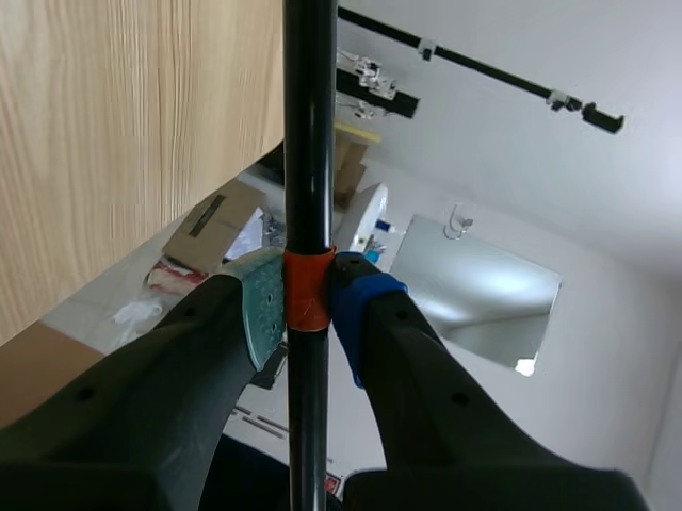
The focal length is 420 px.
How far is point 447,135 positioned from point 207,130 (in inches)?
72.50

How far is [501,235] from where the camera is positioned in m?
2.378

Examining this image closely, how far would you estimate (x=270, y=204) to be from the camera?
215.4 centimetres

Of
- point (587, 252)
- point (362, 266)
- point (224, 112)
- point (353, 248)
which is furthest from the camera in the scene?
point (587, 252)

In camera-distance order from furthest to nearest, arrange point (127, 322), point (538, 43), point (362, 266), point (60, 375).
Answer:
point (127, 322) → point (538, 43) → point (60, 375) → point (362, 266)

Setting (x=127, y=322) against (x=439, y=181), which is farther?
(x=439, y=181)

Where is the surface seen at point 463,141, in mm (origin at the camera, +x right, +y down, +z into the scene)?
(549, -534, 1984)

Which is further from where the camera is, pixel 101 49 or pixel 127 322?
pixel 127 322

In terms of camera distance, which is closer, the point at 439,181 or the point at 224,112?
the point at 224,112

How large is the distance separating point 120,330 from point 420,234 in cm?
159.5

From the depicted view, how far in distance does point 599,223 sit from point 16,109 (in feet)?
7.788

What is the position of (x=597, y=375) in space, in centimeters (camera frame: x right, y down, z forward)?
(133.1, 65.4, 220.1)

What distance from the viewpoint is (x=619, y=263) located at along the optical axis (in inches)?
91.02

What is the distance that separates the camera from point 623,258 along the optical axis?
227.8 centimetres

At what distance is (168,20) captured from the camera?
23.5 cm

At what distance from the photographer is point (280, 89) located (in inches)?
16.62

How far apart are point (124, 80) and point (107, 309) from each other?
167.7 cm

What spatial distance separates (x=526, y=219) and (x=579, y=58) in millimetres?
1153

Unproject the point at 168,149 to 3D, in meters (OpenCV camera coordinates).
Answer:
(-0.124, -0.072, 0.287)

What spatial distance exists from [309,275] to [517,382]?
2.401 m

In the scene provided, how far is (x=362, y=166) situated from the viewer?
2.407 metres

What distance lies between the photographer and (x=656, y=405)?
215.6cm

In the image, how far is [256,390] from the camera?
2.211 metres
